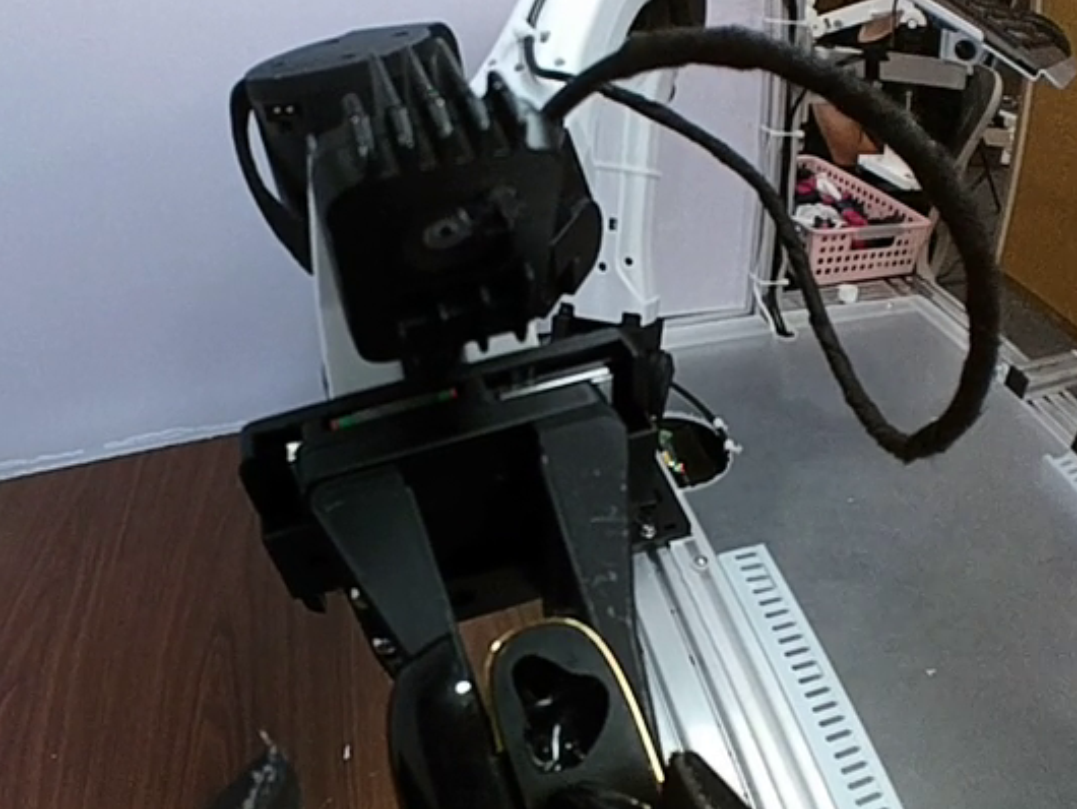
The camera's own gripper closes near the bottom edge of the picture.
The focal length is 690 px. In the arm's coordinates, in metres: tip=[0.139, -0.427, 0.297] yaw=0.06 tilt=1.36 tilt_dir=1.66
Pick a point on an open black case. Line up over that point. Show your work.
Open black case: pixel (567, 710)
Going straight down, the gripper lands at: (478, 789)
Error right in the picture ≈ 0.015 m
Error up in the picture ≈ 0.014 m
Picture right, in the arm's axes = (cos(yaw), sin(yaw)) = (cos(0.06), sin(0.06)) = (0.998, 0.060)
Picture up, in the arm's axes = (-sin(yaw), cos(yaw)) = (-0.060, 0.998)
Move = error right × picture right + error up × picture up = 0.015 × (0.998, 0.060) + 0.014 × (-0.060, 0.998) = (0.014, 0.015) m
Goal = tip + move = (0.139, -0.427) + (0.014, 0.015) = (0.153, -0.412) m
Distance to move = √(0.014² + 0.015²) = 0.021 m
Lined up already (within 0.02 m)? 0.021 ≥ 0.02, so no
